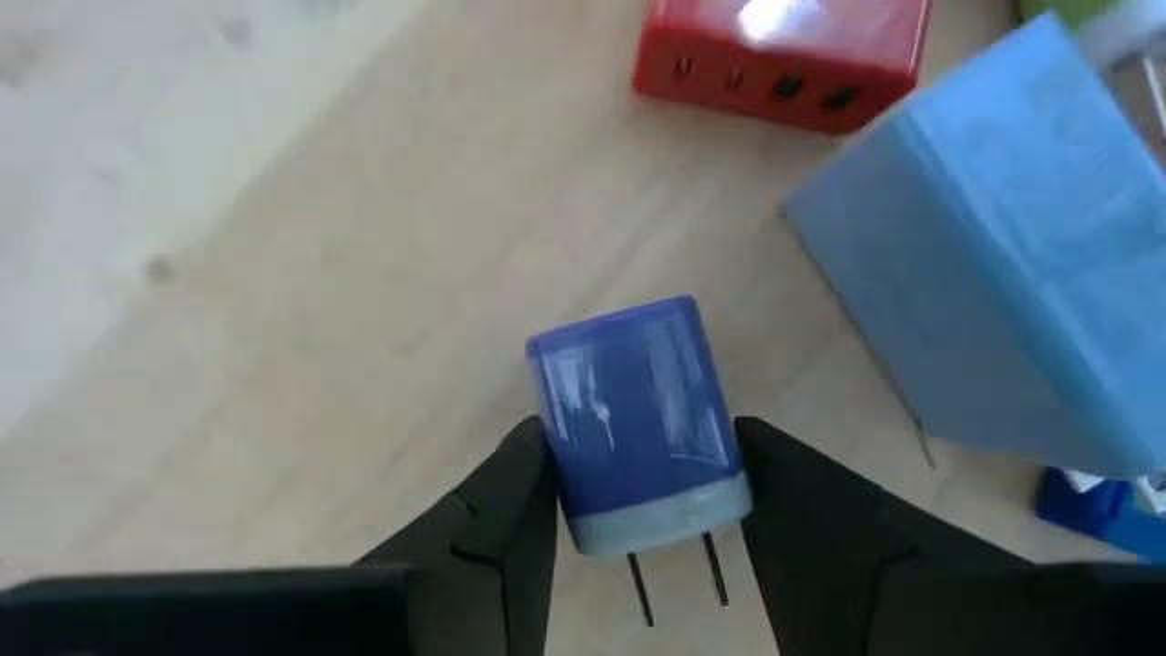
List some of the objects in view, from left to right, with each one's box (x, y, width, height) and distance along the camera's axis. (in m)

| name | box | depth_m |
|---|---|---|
| red plastic block | [634, 0, 297, 133] | 0.095 |
| light blue box | [785, 16, 381, 461] | 0.072 |

